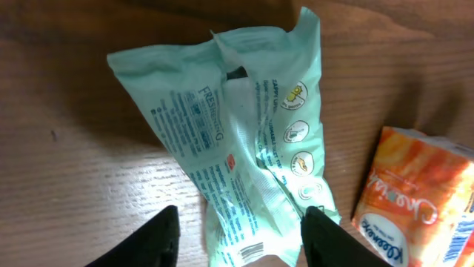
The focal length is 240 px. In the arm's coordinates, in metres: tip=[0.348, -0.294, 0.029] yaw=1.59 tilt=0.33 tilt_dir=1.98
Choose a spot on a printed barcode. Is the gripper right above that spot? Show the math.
Printed barcode: pixel (250, 252)
Where the gripper would land: (230, 206)
Error right in the image ≈ 0.009 m
Error up in the image ≈ -0.027 m
Image right, in the arm's axes = (cos(yaw), sin(yaw)) = (cos(1.59), sin(1.59)) = (-0.019, 1.000)
Image up, in the arm's axes = (-sin(yaw), cos(yaw)) = (-1.000, -0.019)
Move = error right × image right + error up × image up = 0.009 × (-0.019, 1.000) + (-0.027) × (-1.000, -0.019) = (0.027, 0.010) m
Target = tip + move = (0.348, -0.294) + (0.027, 0.010) = (0.375, -0.284) m
Length of the move = √(0.027² + 0.010²) = 0.029 m
Lined up (within 0.02 m)? 0.029 ≥ 0.02, so no
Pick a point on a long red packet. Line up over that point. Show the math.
Long red packet: pixel (413, 218)
Where the gripper would land: (230, 206)
Error right in the image ≈ 0.095 m
Error up in the image ≈ -0.018 m
Image right, in the arm's axes = (cos(yaw), sin(yaw)) = (cos(1.59), sin(1.59)) = (-0.019, 1.000)
Image up, in the arm's axes = (-sin(yaw), cos(yaw)) = (-1.000, -0.019)
Move = error right × image right + error up × image up = 0.095 × (-0.019, 1.000) + (-0.018) × (-1.000, -0.019) = (0.016, 0.095) m
Target = tip + move = (0.348, -0.294) + (0.016, 0.095) = (0.364, -0.199) m
Length of the move = √(0.016² + 0.095²) = 0.096 m
Already lined up (within 0.02 m)? 0.096 ≥ 0.02, so no
